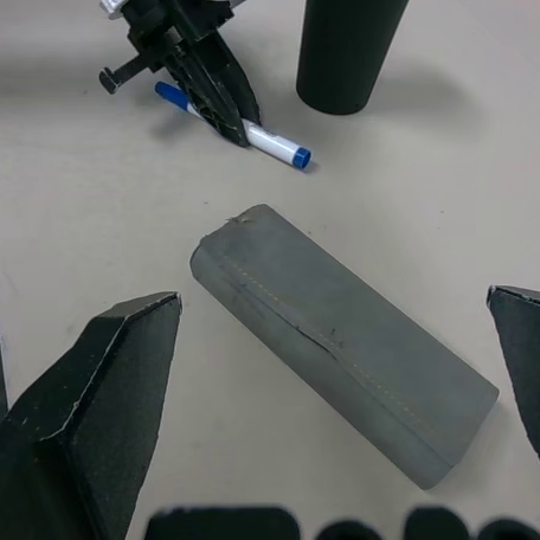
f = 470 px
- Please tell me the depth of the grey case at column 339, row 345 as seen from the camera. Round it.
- 21 centimeters.
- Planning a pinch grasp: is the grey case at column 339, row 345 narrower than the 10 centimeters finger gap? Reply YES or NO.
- YES.
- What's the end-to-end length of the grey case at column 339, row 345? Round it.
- 15 centimeters.
